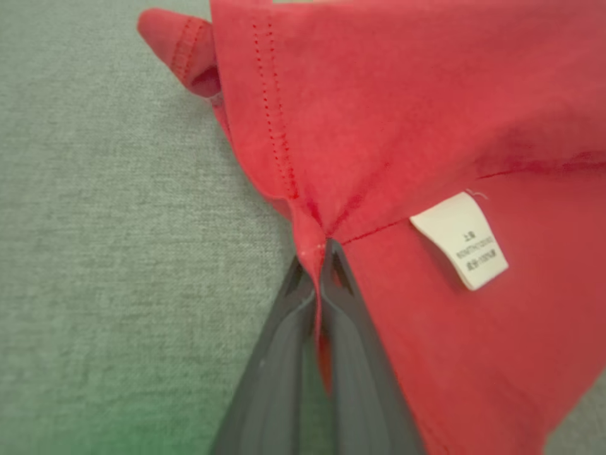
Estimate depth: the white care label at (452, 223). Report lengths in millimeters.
115 mm
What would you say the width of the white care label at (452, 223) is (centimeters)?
3.4 cm
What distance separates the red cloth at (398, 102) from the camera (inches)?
4.6 in
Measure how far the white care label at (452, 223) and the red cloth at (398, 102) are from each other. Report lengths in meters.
0.050 m
